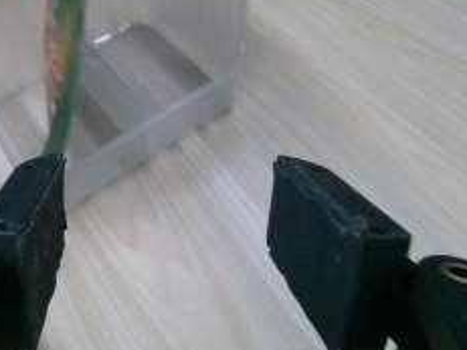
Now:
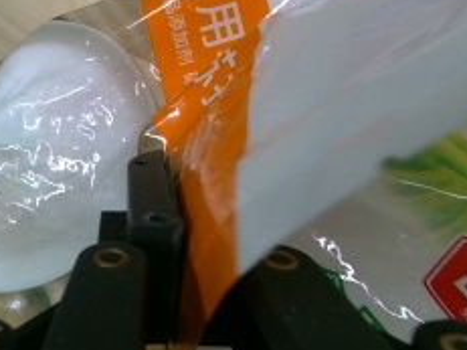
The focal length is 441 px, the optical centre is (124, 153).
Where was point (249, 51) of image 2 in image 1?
out of view
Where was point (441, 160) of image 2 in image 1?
out of view
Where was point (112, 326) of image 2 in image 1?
on the gripper
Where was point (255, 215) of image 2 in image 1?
out of view
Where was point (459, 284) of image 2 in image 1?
out of view
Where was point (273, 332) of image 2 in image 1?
on the gripper
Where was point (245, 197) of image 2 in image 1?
out of view
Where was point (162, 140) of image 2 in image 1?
out of view
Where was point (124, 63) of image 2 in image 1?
out of view
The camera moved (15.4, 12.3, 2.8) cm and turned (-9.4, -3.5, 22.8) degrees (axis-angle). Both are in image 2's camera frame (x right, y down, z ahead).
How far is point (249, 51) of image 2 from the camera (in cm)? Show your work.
In image 1: out of view, so can't triangulate
Depth ≈ 10.5 cm
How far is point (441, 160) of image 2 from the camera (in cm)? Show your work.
In image 1: out of view, so can't triangulate
Depth ≈ 10.2 cm
